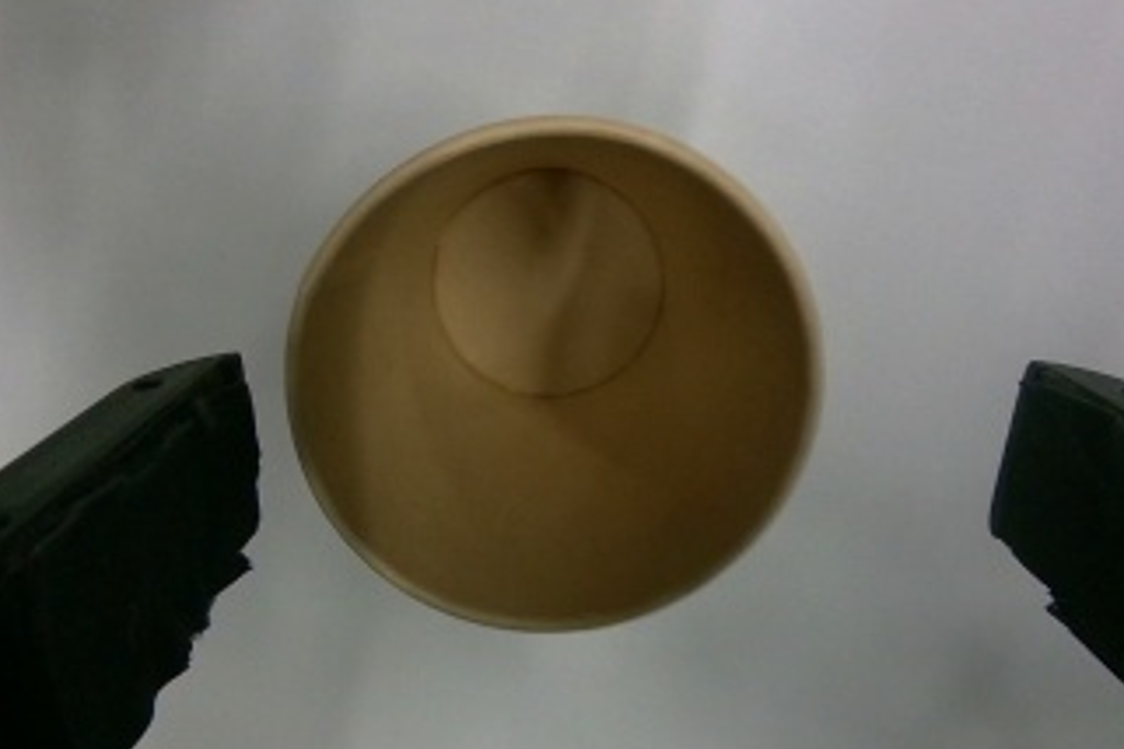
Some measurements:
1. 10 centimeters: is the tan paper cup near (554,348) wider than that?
no
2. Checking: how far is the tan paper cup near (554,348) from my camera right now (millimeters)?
approximately 180 millimeters
